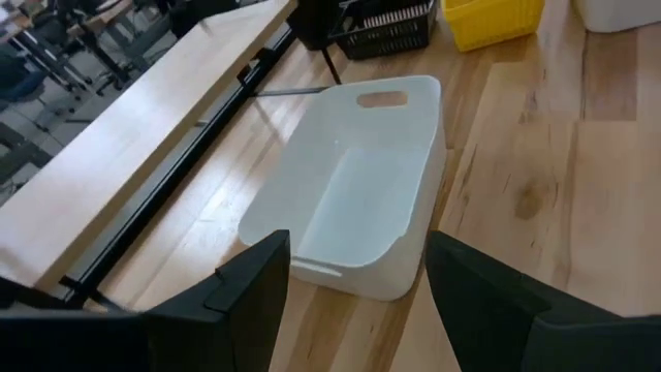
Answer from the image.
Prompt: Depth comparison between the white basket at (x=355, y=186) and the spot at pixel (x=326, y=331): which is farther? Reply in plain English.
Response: Between the white basket at (x=355, y=186) and the spot at pixel (x=326, y=331), the more distant from the lens is the white basket at (x=355, y=186).

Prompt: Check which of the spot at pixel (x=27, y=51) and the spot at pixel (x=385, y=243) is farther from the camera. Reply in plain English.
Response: Out of the spot at pixel (x=27, y=51) and the spot at pixel (x=385, y=243), the one further from the camera is the spot at pixel (x=27, y=51).

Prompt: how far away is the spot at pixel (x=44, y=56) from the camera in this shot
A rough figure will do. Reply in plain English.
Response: The camera depth at the spot at pixel (x=44, y=56) is 2.87 m.

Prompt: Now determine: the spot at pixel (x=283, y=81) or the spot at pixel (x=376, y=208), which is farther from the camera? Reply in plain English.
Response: Comparing how far the spot at pixel (x=283, y=81) and the spot at pixel (x=376, y=208) are from the camera, the farther is the spot at pixel (x=283, y=81).

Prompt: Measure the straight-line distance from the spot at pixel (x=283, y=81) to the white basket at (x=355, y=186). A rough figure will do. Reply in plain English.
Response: Going straight from the spot at pixel (x=283, y=81) to the white basket at (x=355, y=186) covers 0.33 m.

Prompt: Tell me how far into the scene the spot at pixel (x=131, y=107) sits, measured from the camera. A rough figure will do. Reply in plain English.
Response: In camera coordinates, the spot at pixel (x=131, y=107) has a depth of 0.39 m.

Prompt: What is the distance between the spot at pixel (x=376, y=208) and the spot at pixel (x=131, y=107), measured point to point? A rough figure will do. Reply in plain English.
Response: The 3D distance between the spot at pixel (x=376, y=208) and the spot at pixel (x=131, y=107) comes to 0.31 m.

